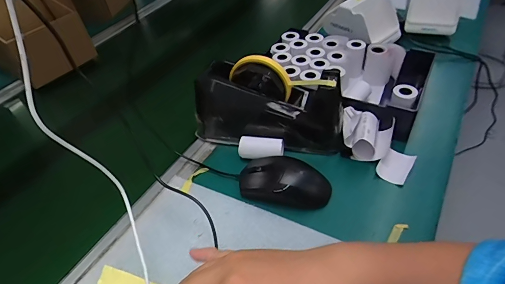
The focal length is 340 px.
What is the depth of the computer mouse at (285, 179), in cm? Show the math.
Edges: (239, 173), (331, 191)
Actual size ≈ 11.8 cm
Size in pixels = √((331 - 239)² + (191 - 173)²) = 94 px
Distance from the camera = focal length · actual size / size in pixels = 340 · 11.8 / 94 = 42.7 cm
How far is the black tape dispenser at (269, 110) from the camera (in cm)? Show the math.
Edges: (195, 93), (342, 110)
Actual size ≈ 20.6 cm
Size in pixels = √((342 - 195)² + (110 - 93)²) = 148 px
Distance from the camera = focal length · actual size / size in pixels = 340 · 20.6 / 148 = 47.3 cm
